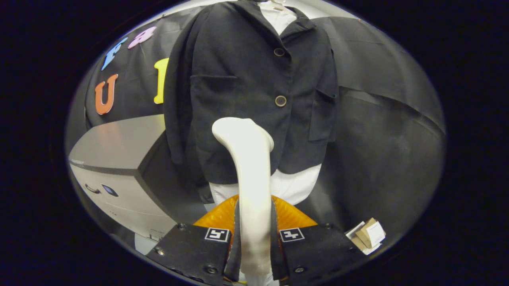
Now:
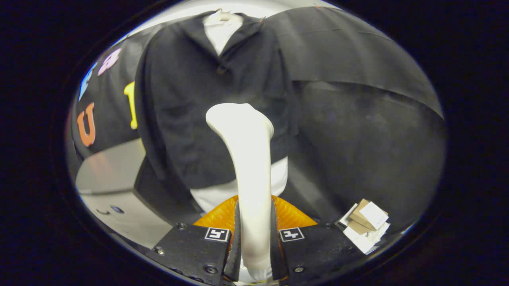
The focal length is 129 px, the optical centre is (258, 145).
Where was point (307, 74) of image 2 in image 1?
[349, 82]
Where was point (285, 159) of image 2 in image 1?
[319, 166]
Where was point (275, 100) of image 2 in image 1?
[325, 100]
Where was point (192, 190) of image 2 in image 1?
[211, 184]
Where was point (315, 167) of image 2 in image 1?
[337, 178]
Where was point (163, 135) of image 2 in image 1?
[193, 111]
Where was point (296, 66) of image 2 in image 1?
[340, 71]
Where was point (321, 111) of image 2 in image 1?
[358, 121]
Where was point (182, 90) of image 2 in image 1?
[231, 64]
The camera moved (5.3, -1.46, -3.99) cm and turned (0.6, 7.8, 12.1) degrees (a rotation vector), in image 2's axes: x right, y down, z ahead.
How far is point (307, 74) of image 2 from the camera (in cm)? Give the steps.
Match in image 1: (349, 82)
Lens distortion: too large to triangulate
Estimated depth ≈ 49.5 cm
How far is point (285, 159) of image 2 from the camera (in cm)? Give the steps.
Match in image 1: (319, 166)
Lens distortion: too large to triangulate
Estimated depth ≈ 39.9 cm
